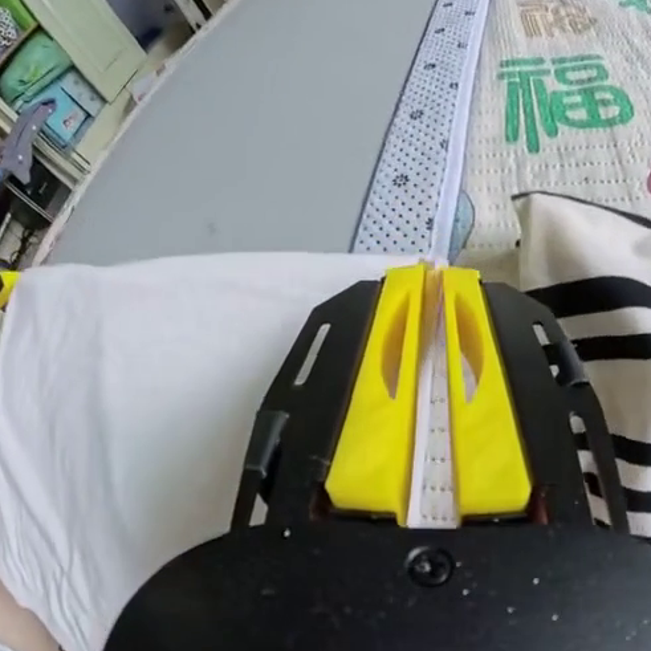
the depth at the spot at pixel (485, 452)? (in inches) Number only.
2.5

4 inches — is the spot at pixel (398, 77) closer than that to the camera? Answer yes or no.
No.

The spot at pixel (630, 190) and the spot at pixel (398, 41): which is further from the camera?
spot at pixel (398, 41)

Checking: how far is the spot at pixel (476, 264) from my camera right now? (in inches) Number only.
6.7

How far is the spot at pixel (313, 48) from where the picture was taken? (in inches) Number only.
12.2

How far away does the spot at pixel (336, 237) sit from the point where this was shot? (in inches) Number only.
7.8

